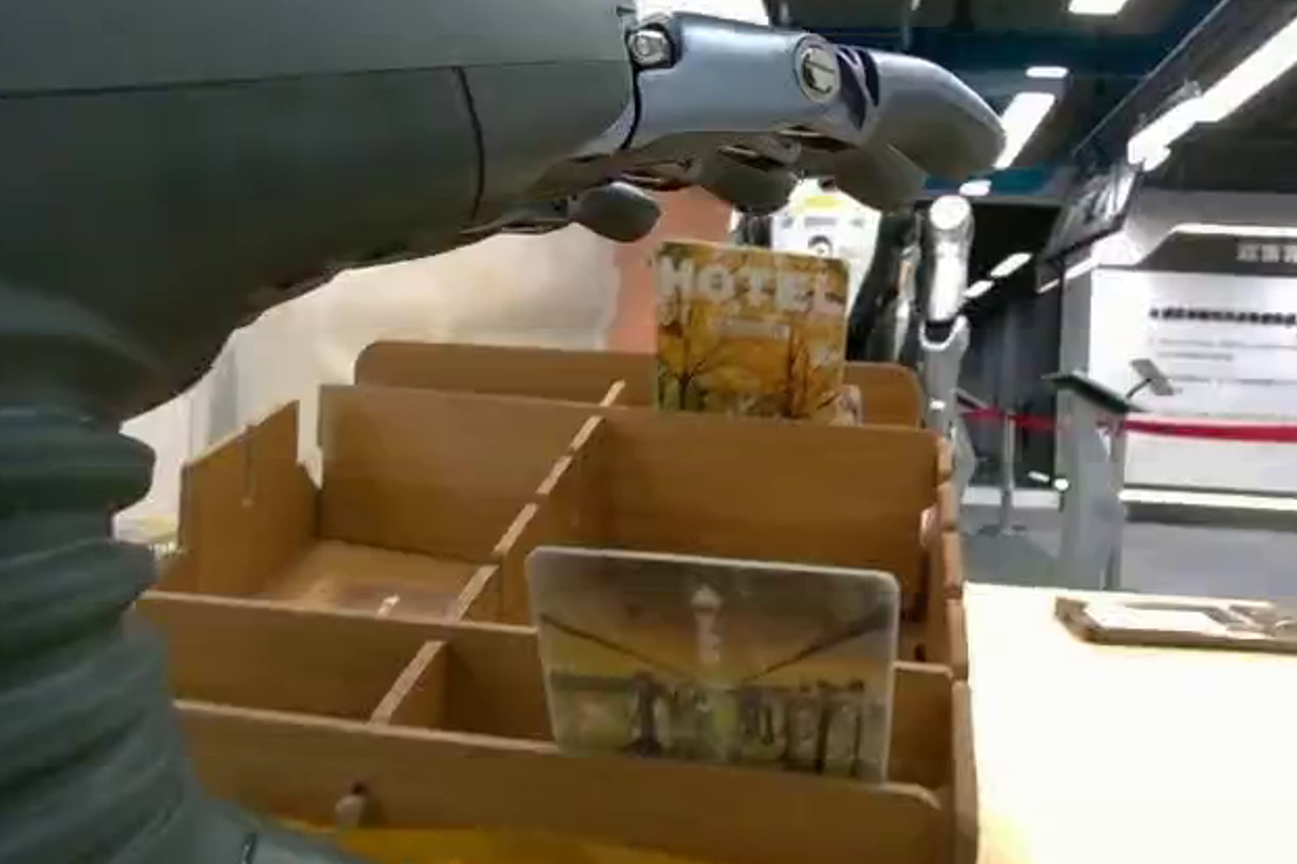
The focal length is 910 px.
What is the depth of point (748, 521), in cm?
25.6
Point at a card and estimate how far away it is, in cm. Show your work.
Pixel: (717, 658)
Endpoints: (538, 644), (894, 678)
Size in pixels = √((894 − 538)² + (678 − 644)²) = 358 px
True size ≈ 5.4 cm
Distance = focal length × true size / size in pixels = 910 × 5.4 / 358 = 13.7 cm
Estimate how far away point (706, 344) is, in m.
0.252
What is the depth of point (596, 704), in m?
0.141
